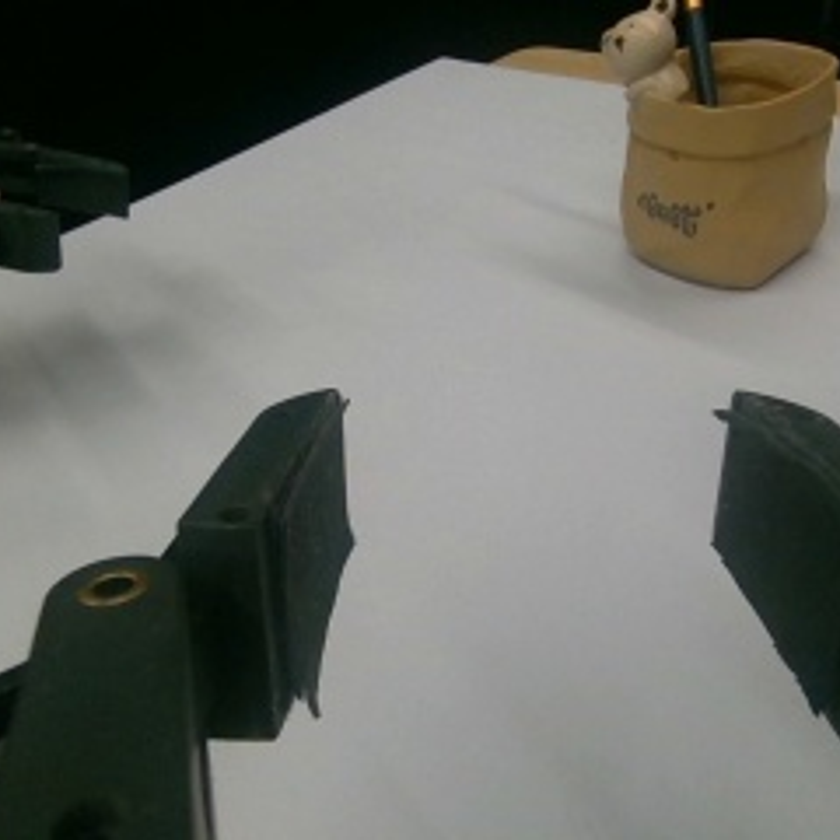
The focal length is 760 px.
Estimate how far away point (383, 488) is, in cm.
27.2
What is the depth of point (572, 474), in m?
0.258
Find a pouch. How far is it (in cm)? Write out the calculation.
Pixel: (729, 162)
Endpoints: (627, 156), (823, 169)
Apparent size = sqrt((823 - 627)^2 + (169 - 156)^2) = 196 px
Physical size: about 7.5 cm
Distance from the camera = focal length * physical size / apparent size = 760 * 7.5 / 196 = 29.1 cm
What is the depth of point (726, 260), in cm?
30.5
